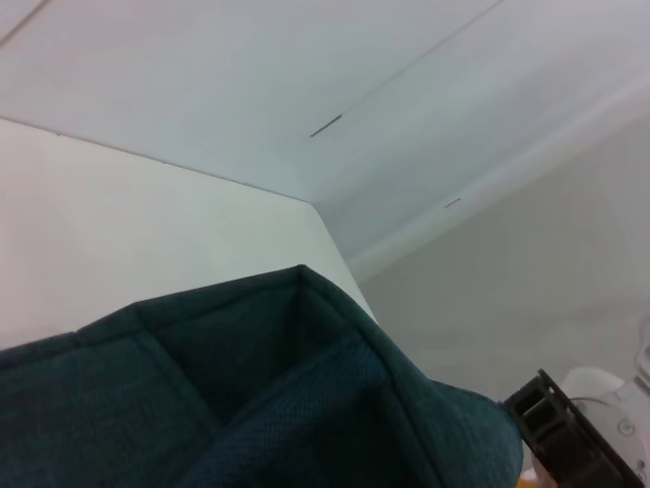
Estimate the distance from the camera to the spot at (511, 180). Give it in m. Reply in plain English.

About 1.43m.

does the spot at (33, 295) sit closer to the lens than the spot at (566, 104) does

Yes.

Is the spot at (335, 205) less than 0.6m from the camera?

No.

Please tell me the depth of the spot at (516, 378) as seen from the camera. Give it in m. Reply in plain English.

Looks like 1.63m.

